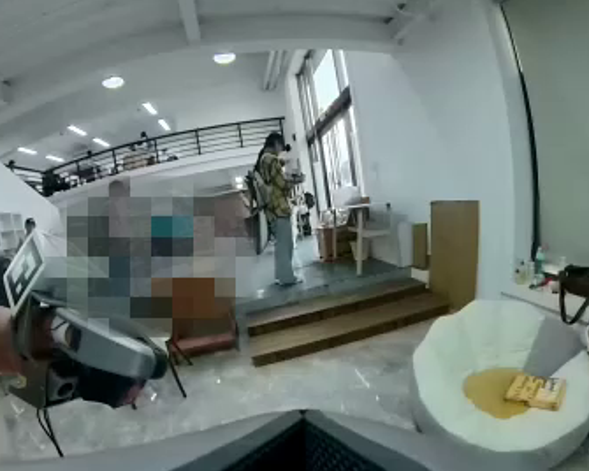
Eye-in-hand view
Relative to the camera, is the yellow book @ (530,389) nearer than the spot at pixel (459,385)?
A. No B. Yes
Answer: B.
Assess if the white round seat @ (445,354) is at a larger distance from the camera than the yellow cushion @ (487,391).
A. Yes B. No
Answer: A.
Need depth of the spot at pixel (276,376) from the camera.
A. 635 centimeters B. 168 centimeters C. 326 centimeters D. 86 centimeters
Answer: B.
Is the spot at pixel (85,118) nearer to the point the photo was taken from than the spot at pixel (399,50)?
A. Yes B. No
Answer: B.
How distant is the yellow cushion @ (487,391) from the spot at pixel (85,118)?
A. 1366 centimeters B. 932 centimeters
Answer: B.
